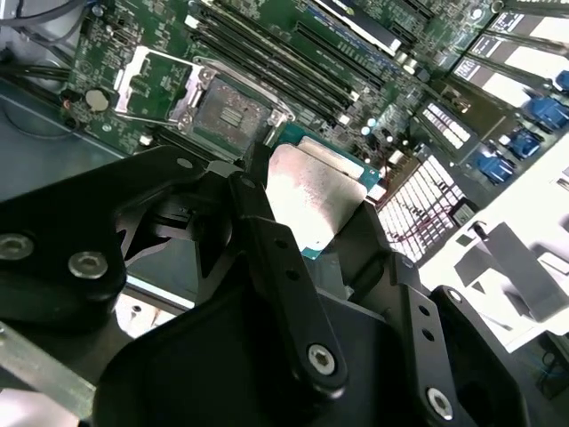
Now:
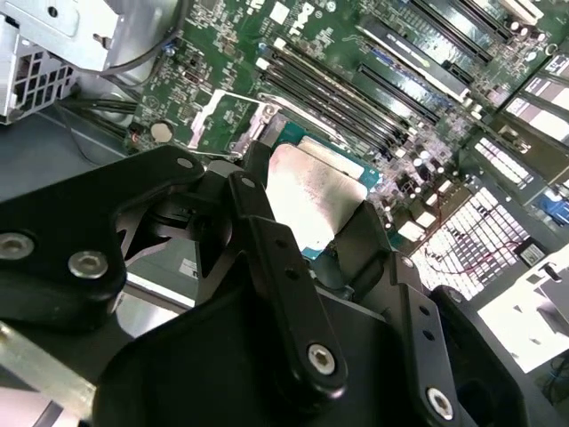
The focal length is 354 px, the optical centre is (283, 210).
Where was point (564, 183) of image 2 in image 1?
[500, 140]
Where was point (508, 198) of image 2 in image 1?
[451, 163]
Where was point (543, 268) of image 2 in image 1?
[472, 227]
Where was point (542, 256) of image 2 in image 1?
[472, 215]
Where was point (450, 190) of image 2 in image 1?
[401, 161]
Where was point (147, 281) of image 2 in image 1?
hidden
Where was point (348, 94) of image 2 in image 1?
[287, 57]
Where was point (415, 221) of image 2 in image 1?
hidden
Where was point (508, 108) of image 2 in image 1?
[456, 72]
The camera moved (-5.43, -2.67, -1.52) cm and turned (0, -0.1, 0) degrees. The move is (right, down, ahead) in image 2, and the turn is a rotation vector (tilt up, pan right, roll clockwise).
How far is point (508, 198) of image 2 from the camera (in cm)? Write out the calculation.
Match in image 1: (451, 163)
Lens distortion: small
Corrected for the turn = (451, 163) rotated by (0, 0.1, 0) degrees = (452, 163)
Shift in x = 452 - 508 = -56 px
Pixels from centre = 452 - 283 = 169 px
Depth = (focal length * move right - pixels from centre * move ahead) / shift = (354 * (-5.43) - 169 * (-1.52)) / (-56) = (-1922.22 - (-256.88)) / (-56) = -1665.34 / (-56) = 29.7 cm
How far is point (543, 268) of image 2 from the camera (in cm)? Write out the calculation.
Match in image 1: (472, 227)
Lens distortion: small
Corrected for the turn = (472, 227) rotated by (0, 0.1, 0) degrees = (473, 227)
Shift in x = 473 - 543 = -70 px
Pixels from centre = 473 - 283 = 190 px
Depth = (focal length * move right - pixels from centre * move ahead) / shift = (354 * (-5.43) - 190 * (-1.52)) / (-70) = (-1922.22 - (-288.8)) / (-70) = -1633.42 / (-70) = 23.3 cm
